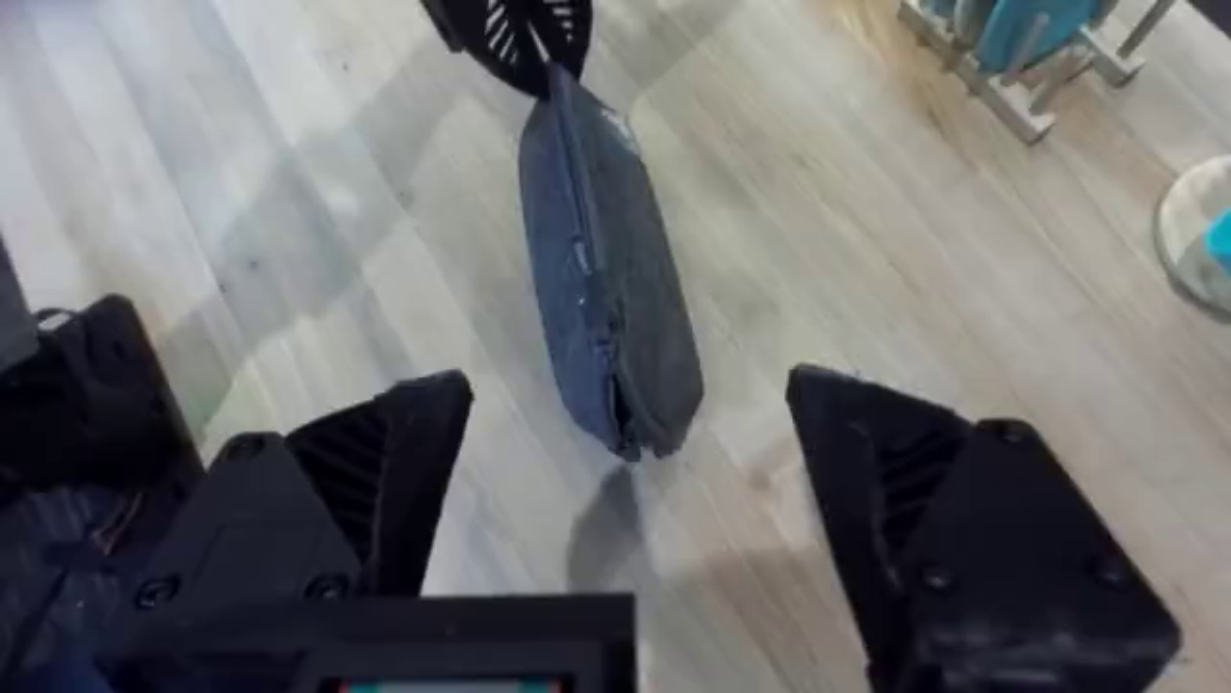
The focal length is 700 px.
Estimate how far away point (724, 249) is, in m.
0.447
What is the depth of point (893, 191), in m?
0.441
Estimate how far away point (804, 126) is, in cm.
46.1
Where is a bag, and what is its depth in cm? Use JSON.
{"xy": [622, 345], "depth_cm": 34.6}
